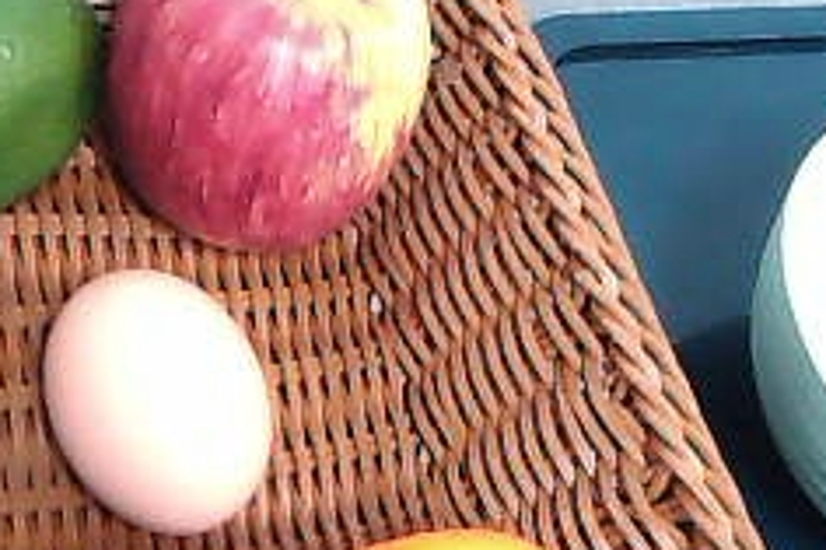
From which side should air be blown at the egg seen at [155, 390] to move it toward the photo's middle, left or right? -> Left.
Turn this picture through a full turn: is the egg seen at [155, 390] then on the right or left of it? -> Left.
